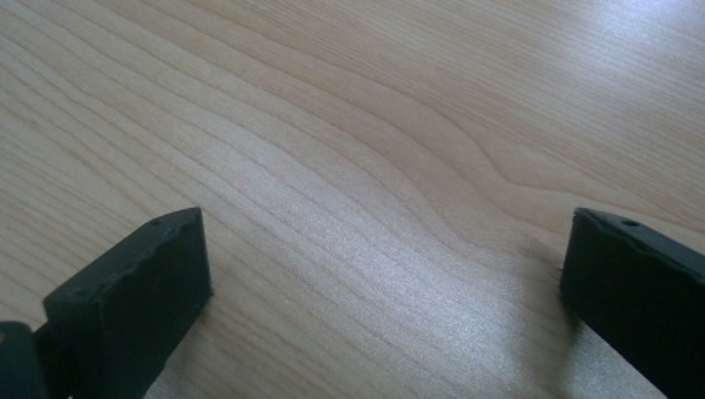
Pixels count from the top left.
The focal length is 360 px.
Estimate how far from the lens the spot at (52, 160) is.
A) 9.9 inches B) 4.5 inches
B
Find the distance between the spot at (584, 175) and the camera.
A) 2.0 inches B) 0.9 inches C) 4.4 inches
C
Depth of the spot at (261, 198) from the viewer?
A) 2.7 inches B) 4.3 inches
B
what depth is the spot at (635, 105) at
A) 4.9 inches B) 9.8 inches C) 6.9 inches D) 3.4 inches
A
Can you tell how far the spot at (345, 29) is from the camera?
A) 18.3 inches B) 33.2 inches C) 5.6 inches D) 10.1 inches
C
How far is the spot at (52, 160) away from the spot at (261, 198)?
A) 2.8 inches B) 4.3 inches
A
